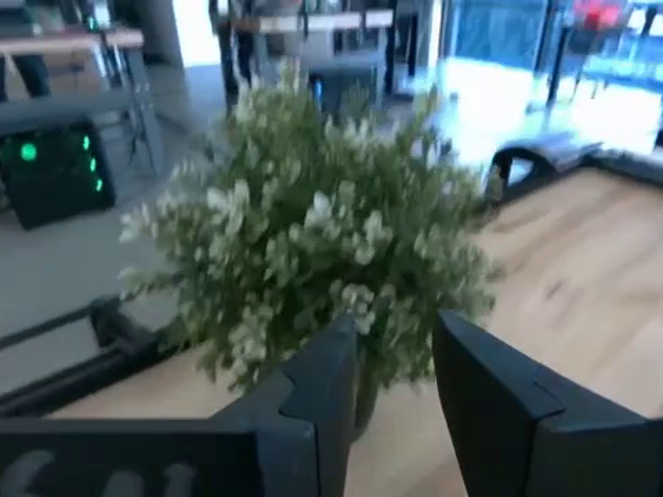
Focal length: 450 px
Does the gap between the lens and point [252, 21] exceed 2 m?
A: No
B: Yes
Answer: B
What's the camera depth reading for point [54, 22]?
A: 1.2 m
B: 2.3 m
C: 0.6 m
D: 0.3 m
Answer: B
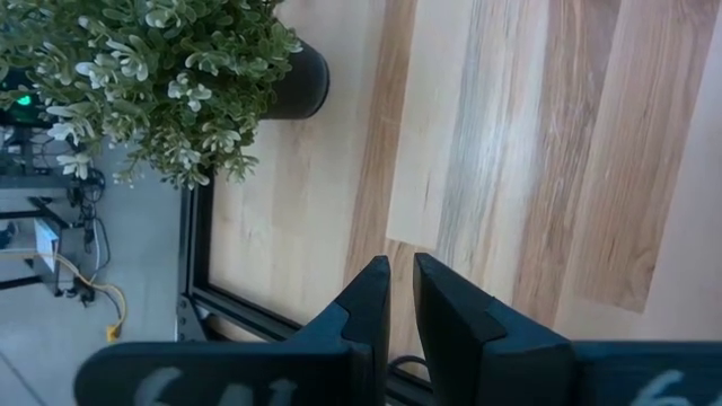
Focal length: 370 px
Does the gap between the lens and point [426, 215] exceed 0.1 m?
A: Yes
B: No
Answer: A
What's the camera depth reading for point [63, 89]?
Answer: 0.2 m
